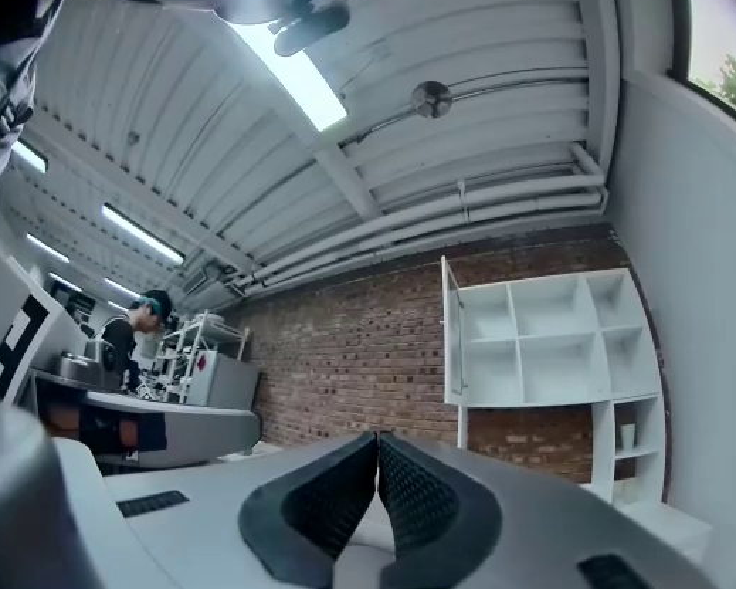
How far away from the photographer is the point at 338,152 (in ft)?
4.871

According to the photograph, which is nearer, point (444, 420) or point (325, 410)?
point (444, 420)

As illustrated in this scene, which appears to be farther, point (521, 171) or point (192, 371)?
point (192, 371)

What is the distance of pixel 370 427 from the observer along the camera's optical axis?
1317 mm

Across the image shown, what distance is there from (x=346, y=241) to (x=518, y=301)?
59.42 inches

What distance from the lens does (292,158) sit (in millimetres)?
1614

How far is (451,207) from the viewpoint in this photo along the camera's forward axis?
140.1cm

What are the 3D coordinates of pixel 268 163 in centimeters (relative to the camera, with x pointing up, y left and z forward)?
(113.2, 84.7, 165.6)

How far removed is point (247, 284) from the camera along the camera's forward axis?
2.685 meters

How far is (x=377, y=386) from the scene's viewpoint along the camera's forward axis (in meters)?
1.451

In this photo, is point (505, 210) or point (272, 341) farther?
point (272, 341)

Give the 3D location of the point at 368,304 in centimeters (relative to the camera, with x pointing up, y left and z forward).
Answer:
(-8.7, 0.1, 188.6)

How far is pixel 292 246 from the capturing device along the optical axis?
254.6cm

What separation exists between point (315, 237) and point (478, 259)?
1.704 metres

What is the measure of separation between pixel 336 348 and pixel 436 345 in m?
0.863

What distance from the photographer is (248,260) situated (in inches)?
110.17

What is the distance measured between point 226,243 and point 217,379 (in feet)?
5.691
